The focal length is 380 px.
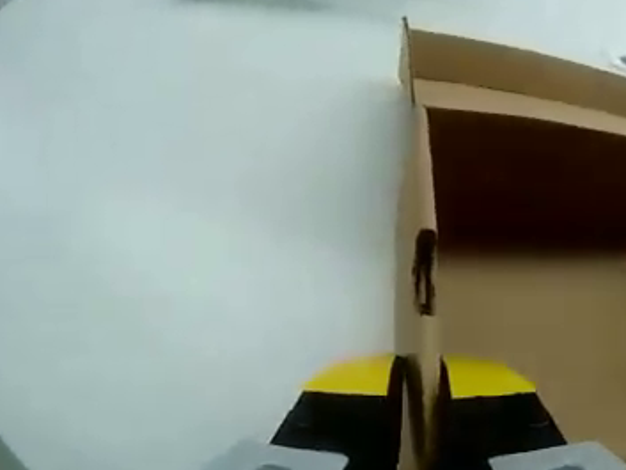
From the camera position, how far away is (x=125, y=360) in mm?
181

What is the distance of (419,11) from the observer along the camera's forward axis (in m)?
0.382

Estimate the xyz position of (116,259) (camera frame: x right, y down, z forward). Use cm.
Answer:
(-12.7, 1.8, 21.6)

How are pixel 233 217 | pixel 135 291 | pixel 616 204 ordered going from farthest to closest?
pixel 233 217 > pixel 135 291 > pixel 616 204

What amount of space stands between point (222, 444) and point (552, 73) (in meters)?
0.349

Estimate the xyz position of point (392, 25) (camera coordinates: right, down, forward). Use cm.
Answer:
(7.8, -22.9, 36.0)

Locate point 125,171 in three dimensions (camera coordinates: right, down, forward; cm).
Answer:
(-14.6, -4.3, 25.8)

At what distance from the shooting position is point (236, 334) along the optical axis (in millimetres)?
187

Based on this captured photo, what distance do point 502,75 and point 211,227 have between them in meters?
0.249

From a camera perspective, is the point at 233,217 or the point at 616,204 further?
the point at 233,217

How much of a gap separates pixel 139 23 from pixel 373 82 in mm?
357

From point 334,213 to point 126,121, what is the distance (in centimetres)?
21.0

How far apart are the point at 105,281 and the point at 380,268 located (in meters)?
0.168

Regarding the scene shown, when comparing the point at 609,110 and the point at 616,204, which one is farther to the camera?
the point at 609,110

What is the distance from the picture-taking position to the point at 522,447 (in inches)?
2.34

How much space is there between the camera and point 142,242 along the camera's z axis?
222 millimetres

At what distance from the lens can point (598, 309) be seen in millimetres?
157

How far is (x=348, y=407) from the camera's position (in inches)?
3.39

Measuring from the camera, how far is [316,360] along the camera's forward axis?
17.7cm

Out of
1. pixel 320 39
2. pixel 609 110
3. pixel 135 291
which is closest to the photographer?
pixel 135 291

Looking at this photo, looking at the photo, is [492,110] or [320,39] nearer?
[492,110]

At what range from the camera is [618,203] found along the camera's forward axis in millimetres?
157

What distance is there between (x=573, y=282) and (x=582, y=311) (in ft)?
0.058
